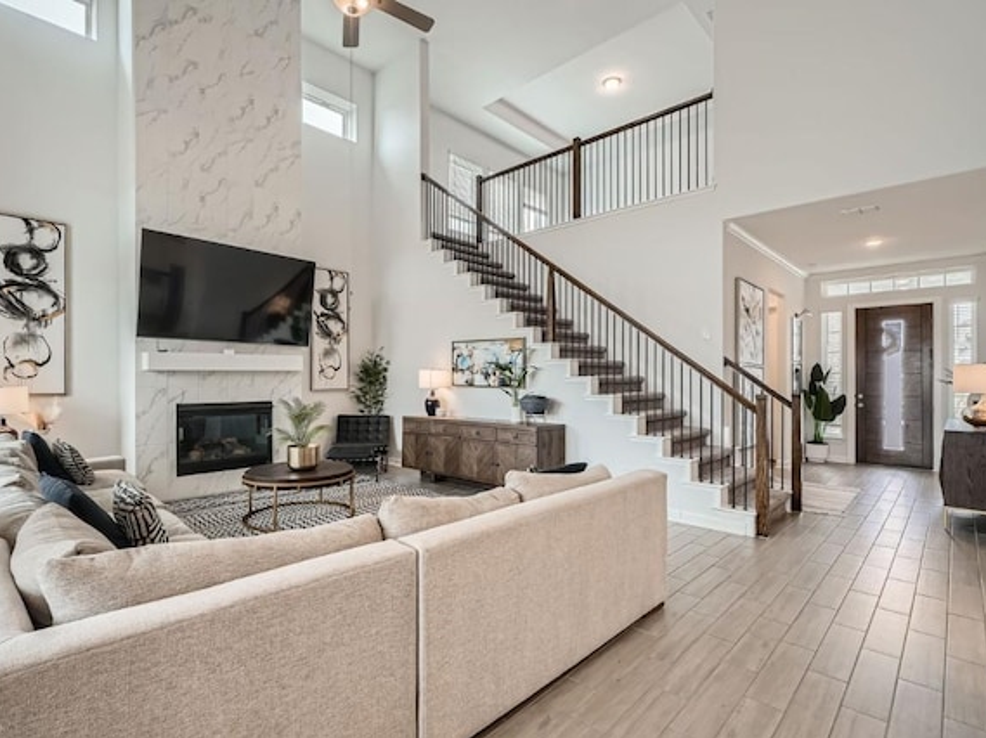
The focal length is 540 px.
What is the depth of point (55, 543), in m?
1.417
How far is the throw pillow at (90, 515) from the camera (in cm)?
198.5
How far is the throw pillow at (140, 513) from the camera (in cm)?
209.4
